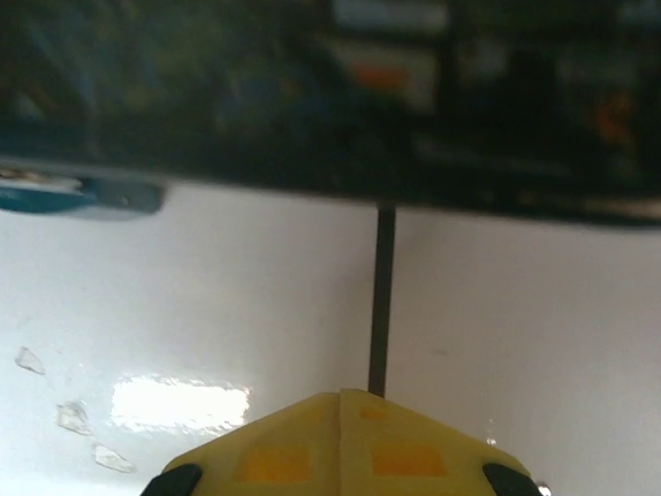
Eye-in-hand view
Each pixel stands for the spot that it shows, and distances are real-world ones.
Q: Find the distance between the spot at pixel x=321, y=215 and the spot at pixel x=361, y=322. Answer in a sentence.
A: The spot at pixel x=321, y=215 and the spot at pixel x=361, y=322 are 2.5cm apart.
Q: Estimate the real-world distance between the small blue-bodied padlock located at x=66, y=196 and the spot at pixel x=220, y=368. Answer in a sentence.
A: Taking depth into account, the small blue-bodied padlock located at x=66, y=196 and the spot at pixel x=220, y=368 are 5.0cm apart.
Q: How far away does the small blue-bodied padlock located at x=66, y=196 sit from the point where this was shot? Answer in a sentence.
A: The camera is separated from the small blue-bodied padlock located at x=66, y=196 by 7.7cm.
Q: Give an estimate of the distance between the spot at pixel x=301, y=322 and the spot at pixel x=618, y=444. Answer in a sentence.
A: Measured in 3D, the distance from the spot at pixel x=301, y=322 to the spot at pixel x=618, y=444 is 7.6cm.
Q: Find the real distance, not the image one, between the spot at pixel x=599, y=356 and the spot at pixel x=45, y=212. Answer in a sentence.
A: The direct distance between the spot at pixel x=599, y=356 and the spot at pixel x=45, y=212 works out to 11.4cm.
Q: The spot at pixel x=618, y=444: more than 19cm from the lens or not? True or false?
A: false
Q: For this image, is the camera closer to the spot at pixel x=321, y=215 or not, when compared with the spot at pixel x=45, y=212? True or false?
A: false
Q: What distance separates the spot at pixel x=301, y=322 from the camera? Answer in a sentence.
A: The estimated depth of the spot at pixel x=301, y=322 from the camera is 10.3cm.
